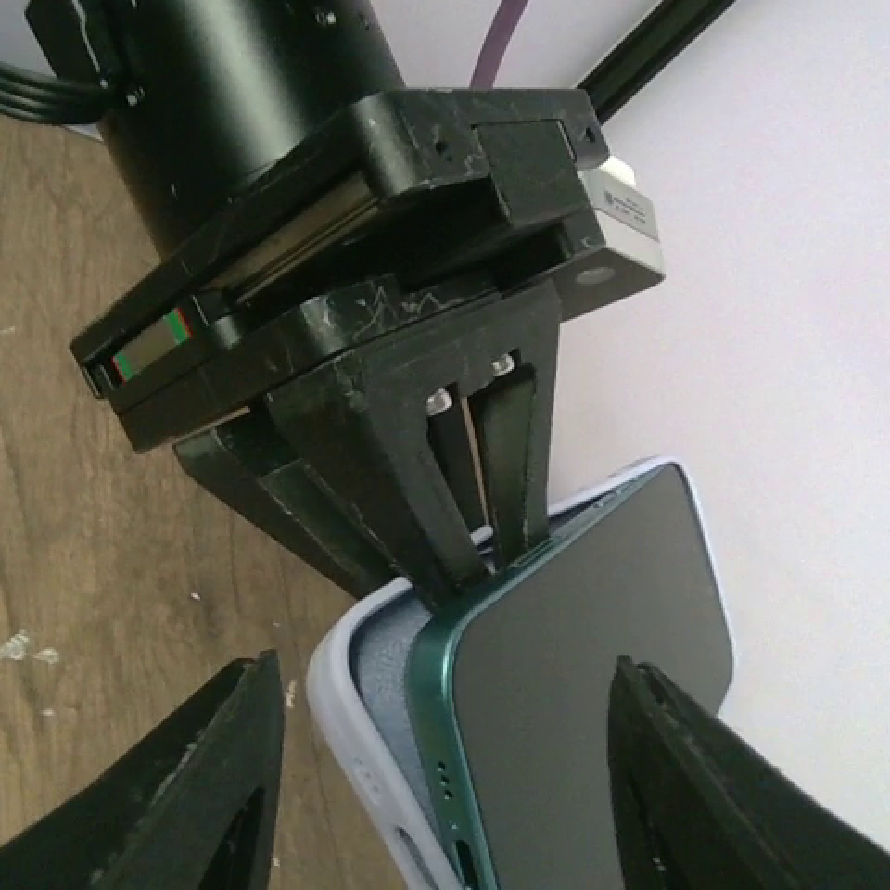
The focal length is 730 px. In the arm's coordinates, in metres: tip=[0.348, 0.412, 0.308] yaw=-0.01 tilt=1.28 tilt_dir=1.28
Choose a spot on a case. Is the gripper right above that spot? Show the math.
Case: pixel (347, 685)
Where the gripper would land: (344, 755)
Offset right in the picture ≈ -0.001 m
Offset up in the picture ≈ 0.011 m
Picture right, in the arm's axes = (cos(yaw), sin(yaw)) = (cos(-0.01), sin(-0.01)) = (1.000, -0.010)
Picture up, in the arm's axes = (-sin(yaw), cos(yaw)) = (0.010, 1.000)
Move = offset right × picture right + offset up × picture up = -0.001 × (1.000, -0.010) + 0.011 × (0.010, 1.000) = (-0.001, 0.011) m
Target = tip + move = (0.348, 0.412) + (-0.001, 0.011) = (0.347, 0.423) m
Length of the move = √((-0.001)² + 0.011²) = 0.011 m
Lined up (within 0.02 m)? 0.011 < 0.02, so yes
